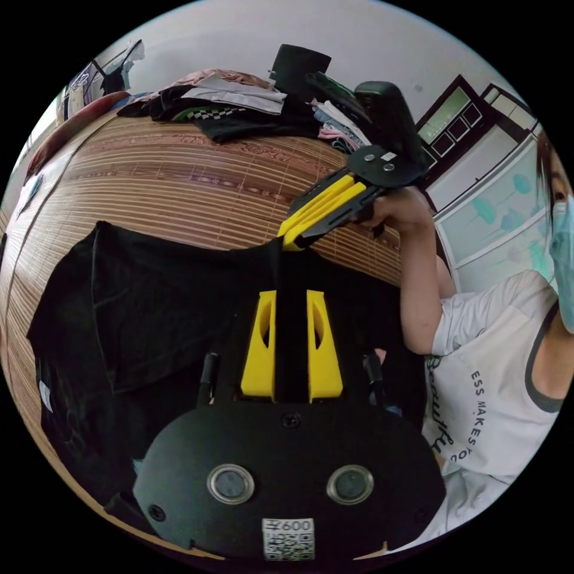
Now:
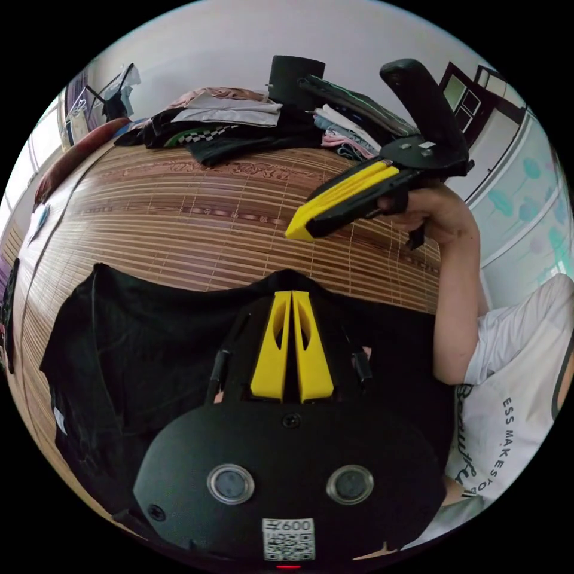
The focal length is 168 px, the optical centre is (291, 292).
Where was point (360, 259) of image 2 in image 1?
[344, 235]
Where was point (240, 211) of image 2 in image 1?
[245, 184]
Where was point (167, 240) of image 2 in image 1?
[176, 201]
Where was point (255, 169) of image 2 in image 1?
[260, 150]
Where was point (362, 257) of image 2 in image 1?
[345, 234]
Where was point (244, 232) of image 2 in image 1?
[249, 202]
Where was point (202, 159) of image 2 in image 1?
[212, 136]
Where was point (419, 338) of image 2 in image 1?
[392, 306]
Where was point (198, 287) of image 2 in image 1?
[206, 243]
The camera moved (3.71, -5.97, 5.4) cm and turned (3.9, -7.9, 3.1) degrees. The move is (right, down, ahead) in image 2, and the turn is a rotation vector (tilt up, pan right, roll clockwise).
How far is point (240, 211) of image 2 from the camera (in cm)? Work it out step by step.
In image 1: (245, 184)
Lens distortion: too large to triangulate
Depth ≈ 33.5 cm
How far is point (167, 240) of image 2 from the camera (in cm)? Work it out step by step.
In image 1: (176, 201)
Lens distortion: too large to triangulate
Depth ≈ 29.5 cm
